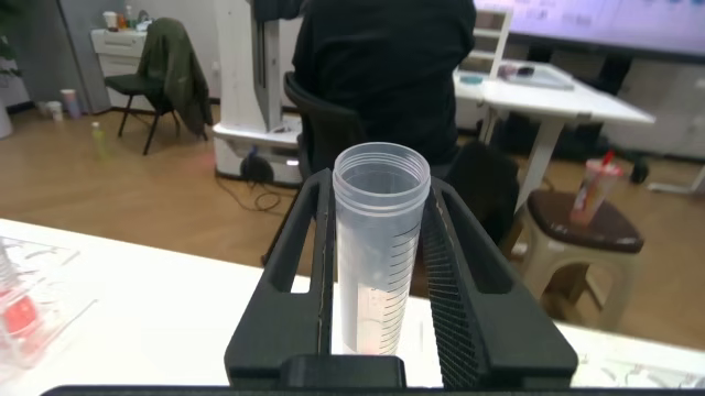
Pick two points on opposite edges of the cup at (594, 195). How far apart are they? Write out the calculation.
Real size ≈ 18.5 cm
Edges: (586, 224), (605, 164)
Size in pixels = sqrt((605 - 586)^2 + (224 - 164)^2) = 63 px
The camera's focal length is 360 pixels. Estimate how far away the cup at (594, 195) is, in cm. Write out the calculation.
Distance from the camera = focal length * real size / size in pixels = 360 * 18.5 / 63 = 105.7 cm
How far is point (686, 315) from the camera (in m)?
1.423
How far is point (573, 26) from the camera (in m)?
2.320
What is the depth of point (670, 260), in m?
1.731
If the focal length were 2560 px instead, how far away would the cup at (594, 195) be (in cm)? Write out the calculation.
Distance from the camera = focal length * real size / size in pixels = 2560 * 18.5 / 63 = 751.7 cm
